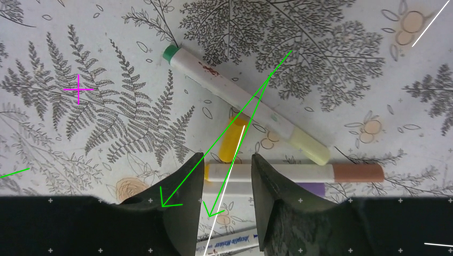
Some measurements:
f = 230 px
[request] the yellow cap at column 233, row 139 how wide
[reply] About 12 millimetres
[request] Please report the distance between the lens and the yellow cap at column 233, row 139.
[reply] About 156 millimetres
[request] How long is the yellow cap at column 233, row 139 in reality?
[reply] About 33 millimetres
